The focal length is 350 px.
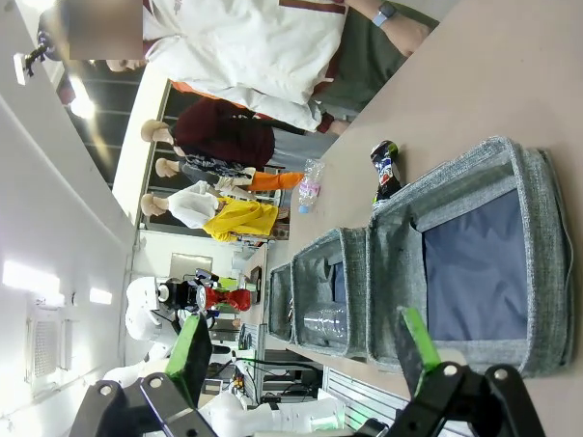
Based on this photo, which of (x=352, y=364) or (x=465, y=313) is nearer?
(x=465, y=313)

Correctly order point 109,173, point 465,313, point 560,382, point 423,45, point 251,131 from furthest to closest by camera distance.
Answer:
point 109,173 > point 251,131 > point 423,45 > point 465,313 > point 560,382

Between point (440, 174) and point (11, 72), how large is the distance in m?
2.56

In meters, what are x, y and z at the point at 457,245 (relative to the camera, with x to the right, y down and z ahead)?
(0.217, 0.034, 0.423)

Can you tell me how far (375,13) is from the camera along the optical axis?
632 mm

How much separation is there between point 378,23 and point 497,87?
375 millimetres

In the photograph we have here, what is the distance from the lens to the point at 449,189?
1.285 feet

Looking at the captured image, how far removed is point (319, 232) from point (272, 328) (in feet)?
1.13

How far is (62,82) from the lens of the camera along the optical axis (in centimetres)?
376.9

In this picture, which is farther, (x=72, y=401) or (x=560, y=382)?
(x=72, y=401)

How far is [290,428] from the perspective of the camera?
925mm

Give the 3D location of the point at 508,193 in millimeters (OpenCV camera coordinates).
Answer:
(241, -29, 338)

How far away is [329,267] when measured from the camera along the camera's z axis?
2.748ft

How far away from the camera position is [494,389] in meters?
0.09

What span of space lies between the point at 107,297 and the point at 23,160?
8.840ft

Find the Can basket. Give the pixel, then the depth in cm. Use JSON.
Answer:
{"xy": [543, 251], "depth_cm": 23.9}

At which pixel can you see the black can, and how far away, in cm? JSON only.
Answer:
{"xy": [386, 167], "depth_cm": 57.8}

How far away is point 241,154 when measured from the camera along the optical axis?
83.92 inches

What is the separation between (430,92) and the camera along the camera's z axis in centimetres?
52.5
